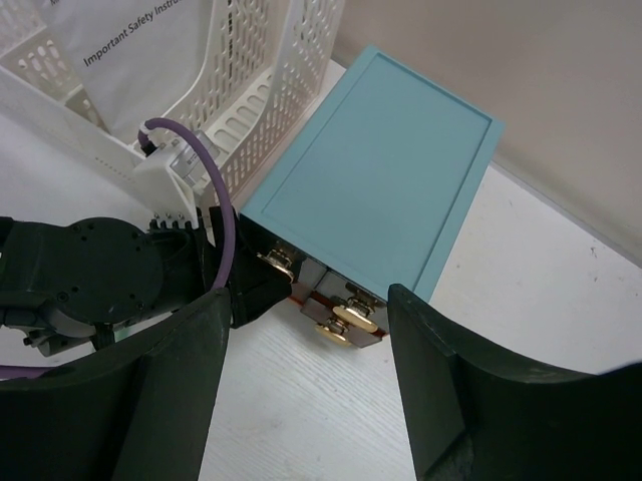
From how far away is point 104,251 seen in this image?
20.8 centimetres

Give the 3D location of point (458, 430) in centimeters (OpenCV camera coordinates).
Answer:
(2.5, 3.4, 7.2)

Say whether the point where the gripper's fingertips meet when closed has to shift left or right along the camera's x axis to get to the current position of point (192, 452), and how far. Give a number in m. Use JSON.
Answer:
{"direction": "left", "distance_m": 0.029}

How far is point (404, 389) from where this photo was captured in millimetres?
120

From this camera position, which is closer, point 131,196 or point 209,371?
point 209,371

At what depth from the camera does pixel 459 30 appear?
1.547ft

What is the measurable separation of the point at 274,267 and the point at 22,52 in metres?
0.35

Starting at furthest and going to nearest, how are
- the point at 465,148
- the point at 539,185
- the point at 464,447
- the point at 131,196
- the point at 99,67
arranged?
the point at 539,185 > the point at 131,196 > the point at 465,148 > the point at 99,67 > the point at 464,447

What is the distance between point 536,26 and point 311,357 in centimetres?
42.9

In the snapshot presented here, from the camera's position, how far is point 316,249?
0.30 m

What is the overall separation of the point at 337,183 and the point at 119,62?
8.20 inches

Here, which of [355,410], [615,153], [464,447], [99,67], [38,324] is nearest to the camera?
[464,447]

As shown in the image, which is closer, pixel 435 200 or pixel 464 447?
pixel 464 447

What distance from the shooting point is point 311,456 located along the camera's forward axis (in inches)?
15.03

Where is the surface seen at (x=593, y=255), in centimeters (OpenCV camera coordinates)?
(37.1, 1.6, 53.9)

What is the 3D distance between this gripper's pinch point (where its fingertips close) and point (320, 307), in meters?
0.24

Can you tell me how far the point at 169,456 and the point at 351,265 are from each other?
226mm

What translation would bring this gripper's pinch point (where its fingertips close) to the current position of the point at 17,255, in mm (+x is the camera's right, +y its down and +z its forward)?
(-144, -13, 42)

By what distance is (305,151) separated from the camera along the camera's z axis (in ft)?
1.10

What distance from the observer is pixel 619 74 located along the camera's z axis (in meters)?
0.41

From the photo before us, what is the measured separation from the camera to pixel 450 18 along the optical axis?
0.47 m

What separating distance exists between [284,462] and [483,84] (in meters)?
0.50

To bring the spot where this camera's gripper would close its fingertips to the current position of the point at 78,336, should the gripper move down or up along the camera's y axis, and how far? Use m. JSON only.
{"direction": "down", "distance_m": 0.035}

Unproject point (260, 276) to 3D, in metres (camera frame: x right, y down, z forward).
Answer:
(-0.052, 0.027, 0.332)

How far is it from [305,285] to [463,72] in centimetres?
35.9

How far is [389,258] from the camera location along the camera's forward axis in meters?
0.31

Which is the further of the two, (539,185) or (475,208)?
(539,185)
